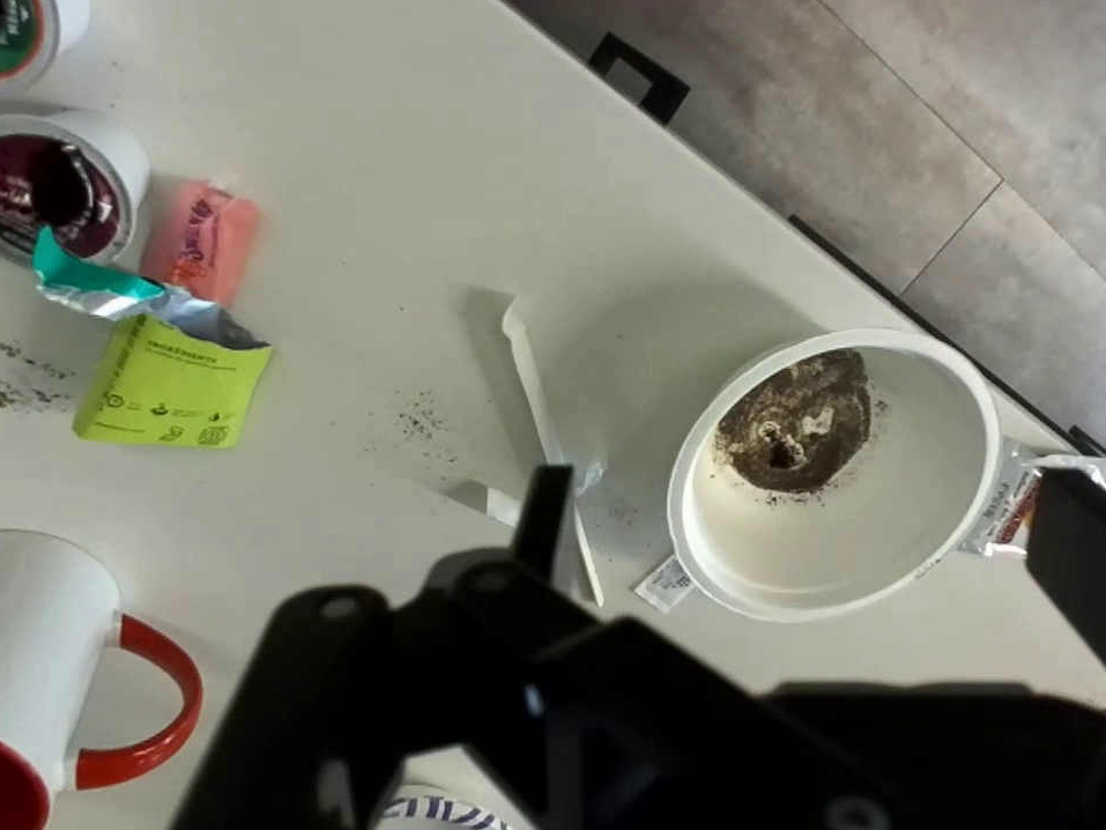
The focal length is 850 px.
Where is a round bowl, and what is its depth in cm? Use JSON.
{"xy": [911, 495], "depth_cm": 41.9}
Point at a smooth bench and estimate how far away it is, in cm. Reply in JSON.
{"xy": [391, 217], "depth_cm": 33.3}
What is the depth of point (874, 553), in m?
0.421
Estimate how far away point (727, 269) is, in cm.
37.2
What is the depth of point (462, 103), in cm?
31.7
